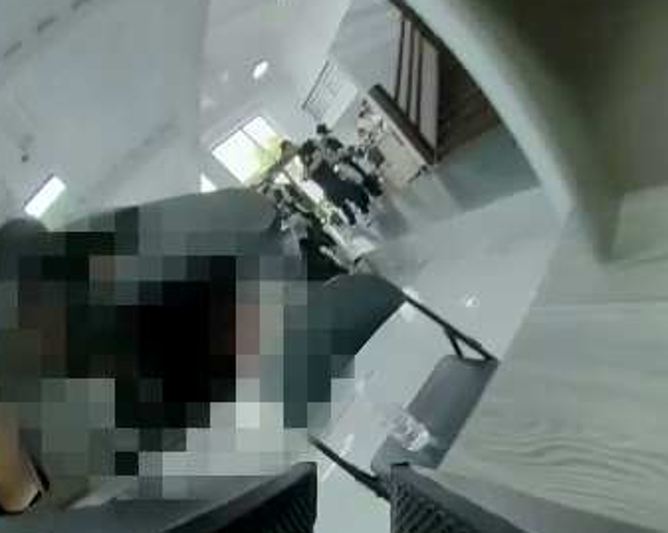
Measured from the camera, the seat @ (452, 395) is 0.66 m away.
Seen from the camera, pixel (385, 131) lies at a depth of 4.21 m.
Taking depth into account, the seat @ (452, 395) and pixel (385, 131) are 4.24 m apart.
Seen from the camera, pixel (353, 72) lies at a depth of 3.85 m.
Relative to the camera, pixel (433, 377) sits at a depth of 0.77 m.
